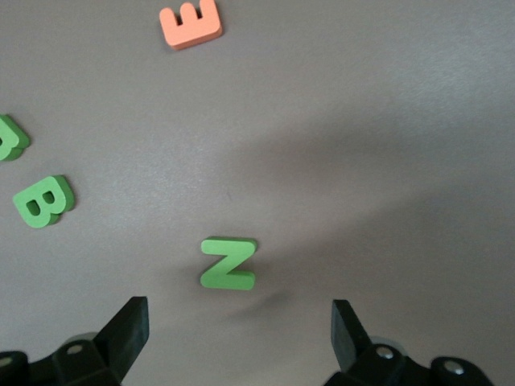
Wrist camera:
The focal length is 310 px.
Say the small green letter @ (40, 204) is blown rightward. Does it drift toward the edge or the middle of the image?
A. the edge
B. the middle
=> B
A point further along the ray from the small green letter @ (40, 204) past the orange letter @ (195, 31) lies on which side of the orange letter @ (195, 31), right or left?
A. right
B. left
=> A
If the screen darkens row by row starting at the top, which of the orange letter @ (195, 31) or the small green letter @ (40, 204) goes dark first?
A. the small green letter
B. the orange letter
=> B
